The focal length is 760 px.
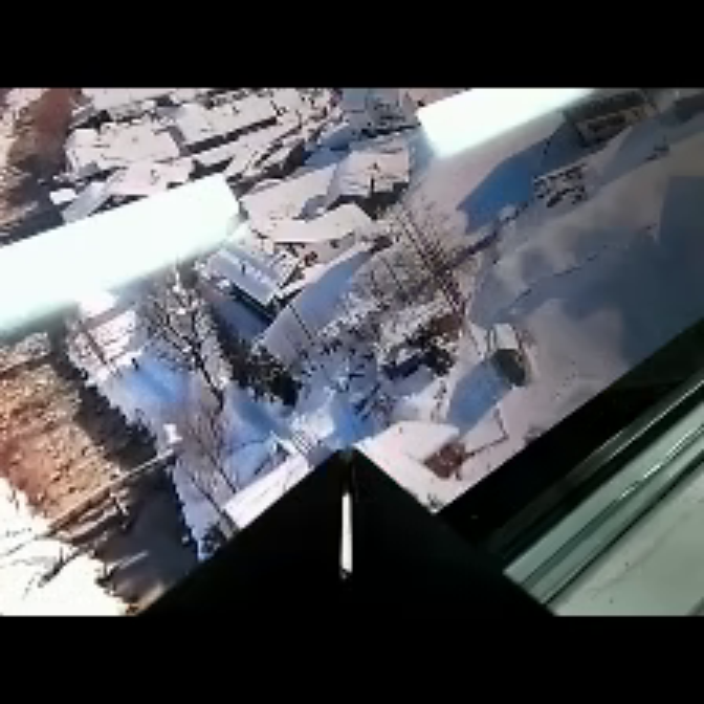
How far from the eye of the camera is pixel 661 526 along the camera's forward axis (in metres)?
0.626

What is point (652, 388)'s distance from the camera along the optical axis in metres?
0.686

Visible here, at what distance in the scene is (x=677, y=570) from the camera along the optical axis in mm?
614

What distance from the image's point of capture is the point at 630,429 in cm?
66.3

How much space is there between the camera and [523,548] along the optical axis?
0.585m

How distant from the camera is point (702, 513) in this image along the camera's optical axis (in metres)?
0.629

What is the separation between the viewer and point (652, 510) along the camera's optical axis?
63.6 cm

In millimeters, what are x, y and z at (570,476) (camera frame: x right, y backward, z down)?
(200, -624, 93)

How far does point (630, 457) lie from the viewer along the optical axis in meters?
0.653

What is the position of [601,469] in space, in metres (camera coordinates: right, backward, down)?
(0.231, -0.638, 0.089)

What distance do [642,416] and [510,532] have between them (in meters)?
0.185

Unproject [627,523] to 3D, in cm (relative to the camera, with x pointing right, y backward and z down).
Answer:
(24.7, -62.5, 13.2)

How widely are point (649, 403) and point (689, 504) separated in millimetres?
94

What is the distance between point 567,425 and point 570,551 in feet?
0.343

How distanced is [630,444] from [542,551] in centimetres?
14.1

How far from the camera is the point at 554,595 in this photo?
1.885 ft
